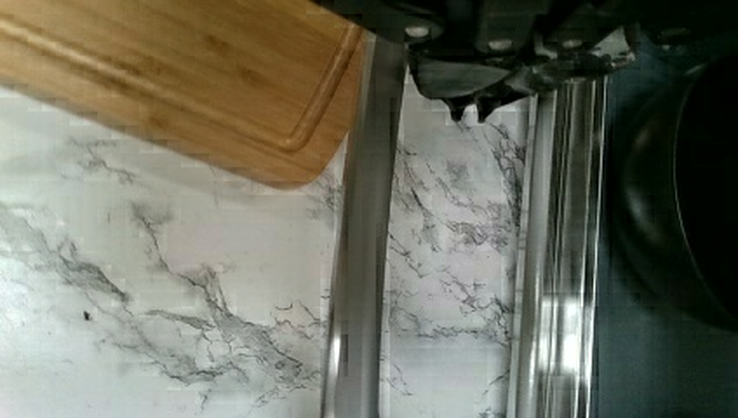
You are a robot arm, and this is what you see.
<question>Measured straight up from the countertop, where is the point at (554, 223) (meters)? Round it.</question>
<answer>0.03 m</answer>
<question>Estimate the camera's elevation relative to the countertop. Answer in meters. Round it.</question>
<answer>0.27 m</answer>
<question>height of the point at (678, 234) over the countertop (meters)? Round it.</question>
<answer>0.09 m</answer>
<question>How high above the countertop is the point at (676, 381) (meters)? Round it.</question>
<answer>0.04 m</answer>
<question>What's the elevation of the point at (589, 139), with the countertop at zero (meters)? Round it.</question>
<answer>0.04 m</answer>
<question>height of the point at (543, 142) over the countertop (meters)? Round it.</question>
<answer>0.02 m</answer>
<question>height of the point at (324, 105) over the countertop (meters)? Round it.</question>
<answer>0.02 m</answer>
